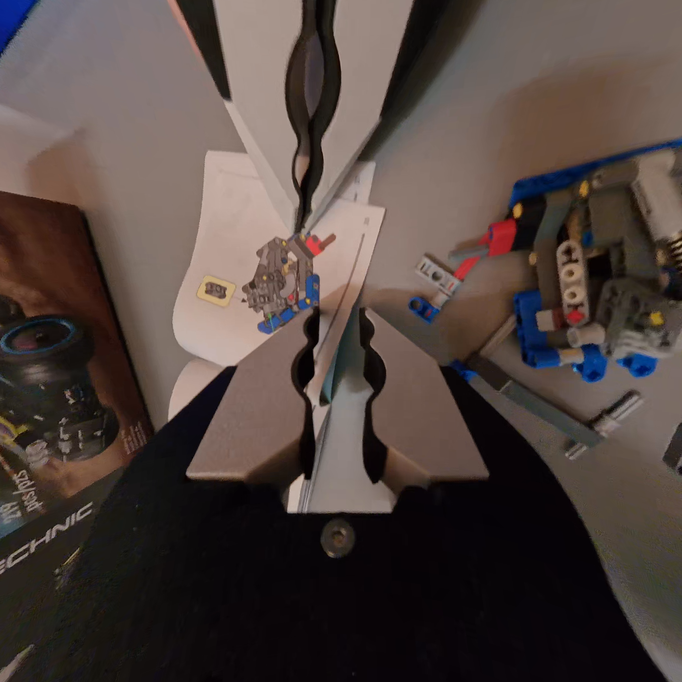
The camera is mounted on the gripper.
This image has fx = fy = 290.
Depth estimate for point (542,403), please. Around 0.126 metres.
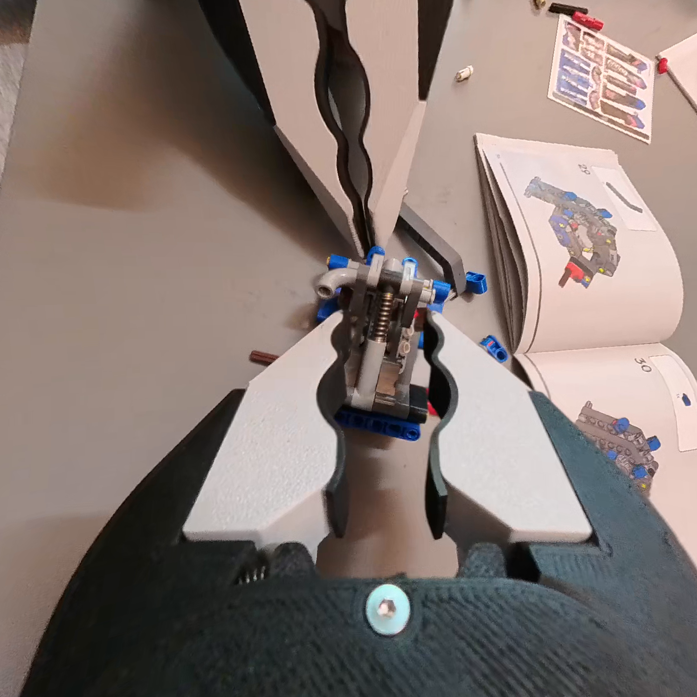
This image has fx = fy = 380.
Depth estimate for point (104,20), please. Around 0.196 metres.
